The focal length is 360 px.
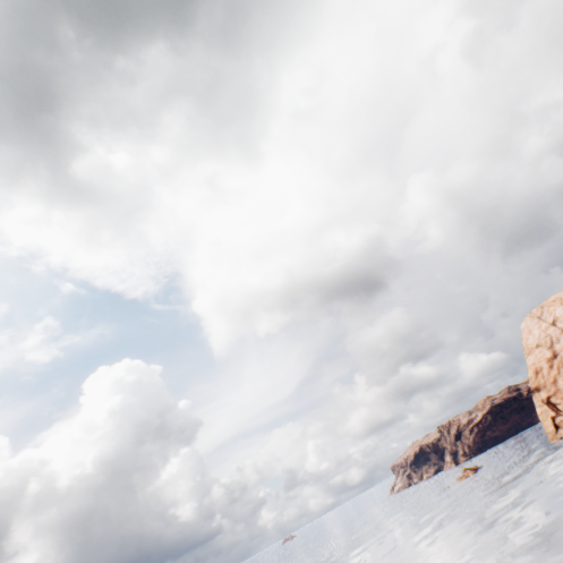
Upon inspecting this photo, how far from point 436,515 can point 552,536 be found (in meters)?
45.8

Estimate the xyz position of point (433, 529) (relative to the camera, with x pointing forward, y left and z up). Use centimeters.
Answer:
(6595, -2776, -4523)

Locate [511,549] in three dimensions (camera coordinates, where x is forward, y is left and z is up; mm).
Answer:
(38447, -24519, -28574)

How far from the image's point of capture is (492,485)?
74036 millimetres

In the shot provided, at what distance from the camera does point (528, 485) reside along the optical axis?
59.1 metres

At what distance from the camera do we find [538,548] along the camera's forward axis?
116ft

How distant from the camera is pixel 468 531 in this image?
52.8 m

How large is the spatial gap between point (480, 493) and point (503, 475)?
8548mm

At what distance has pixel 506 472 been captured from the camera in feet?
254

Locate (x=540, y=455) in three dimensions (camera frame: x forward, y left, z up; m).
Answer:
(75.40, -54.27, -36.45)

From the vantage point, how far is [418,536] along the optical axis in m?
67.2

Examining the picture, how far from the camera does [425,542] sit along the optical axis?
60.7m

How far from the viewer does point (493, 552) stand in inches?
1600

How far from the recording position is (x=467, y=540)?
49263 millimetres
